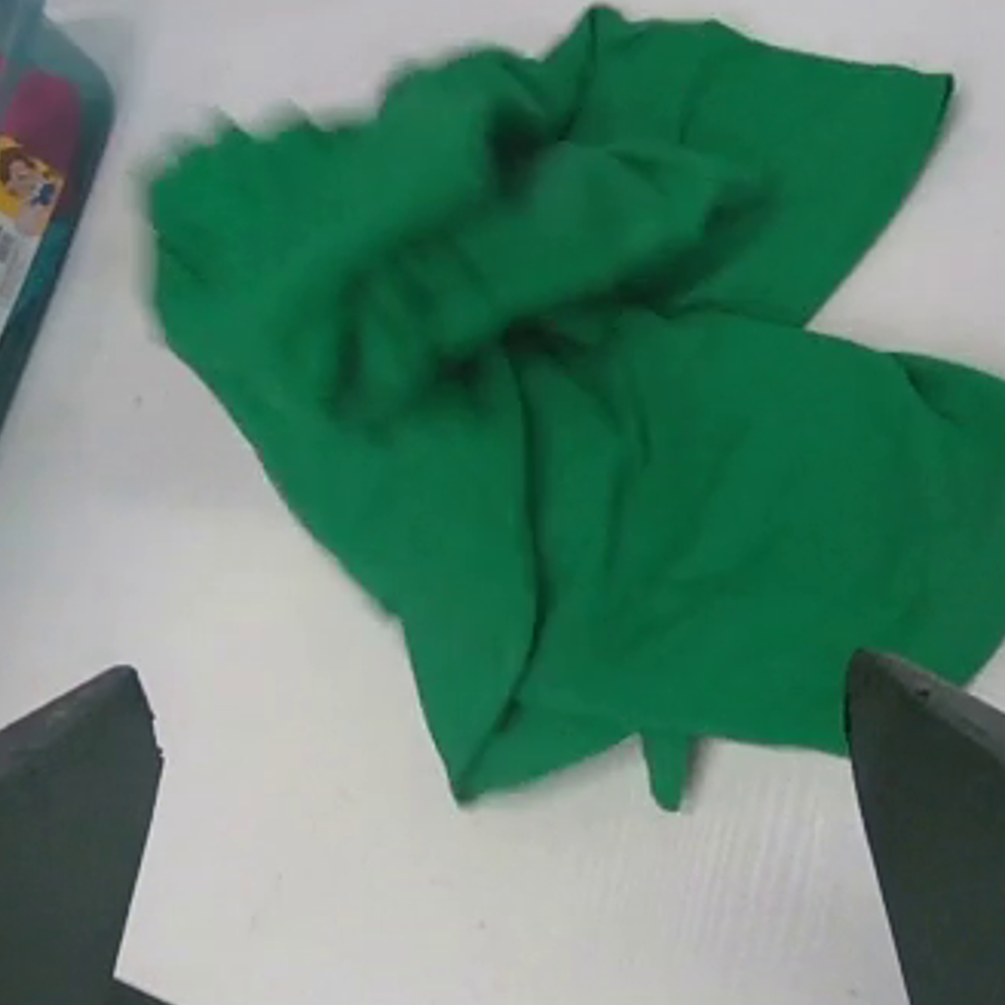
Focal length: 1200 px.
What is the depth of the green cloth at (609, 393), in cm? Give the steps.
Physical size ≈ 23.3 cm
Opposite edges: (338, 559), (884, 225)
Apparent size = √((884 - 338)² + (559 - 225)²) = 640 px
Depth = focal length × physical size / apparent size = 1200 × 23.3 / 640 = 43.7 cm
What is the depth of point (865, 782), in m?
0.143
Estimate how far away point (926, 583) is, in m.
0.363
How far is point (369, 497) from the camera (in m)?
0.450
